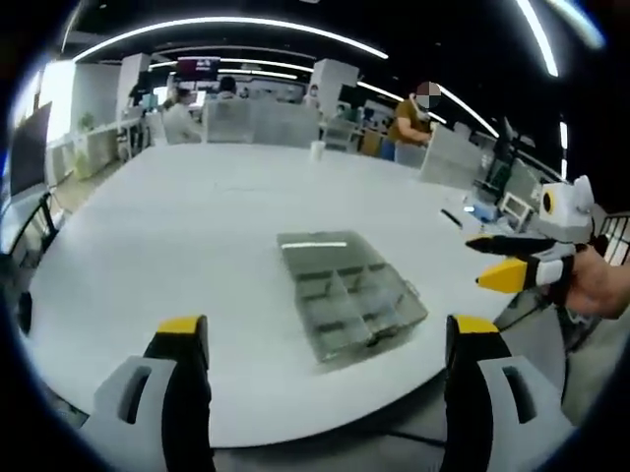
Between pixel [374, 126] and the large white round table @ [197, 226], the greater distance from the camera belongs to pixel [374, 126].
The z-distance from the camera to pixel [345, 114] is 3674 mm.
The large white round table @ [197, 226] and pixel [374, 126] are 4922 mm apart.
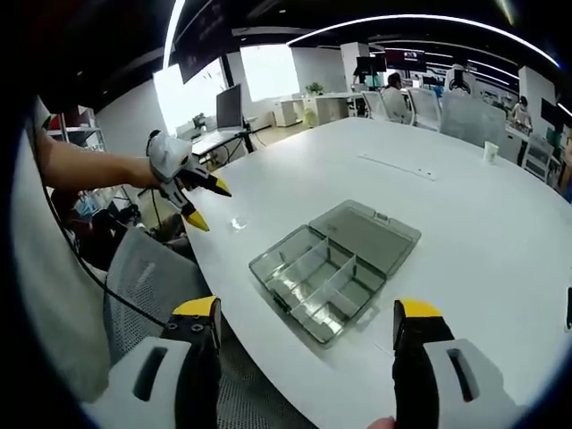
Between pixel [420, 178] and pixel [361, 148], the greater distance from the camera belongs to pixel [361, 148].
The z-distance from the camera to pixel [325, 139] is 807 mm.
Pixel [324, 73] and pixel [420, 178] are 5962 mm apart.
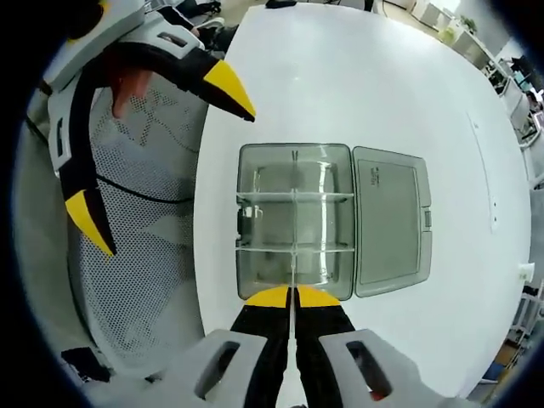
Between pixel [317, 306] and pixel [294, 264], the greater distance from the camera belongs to pixel [294, 264].
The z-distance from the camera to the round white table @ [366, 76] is 237 mm.
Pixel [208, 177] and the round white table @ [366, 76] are 318 mm apart.
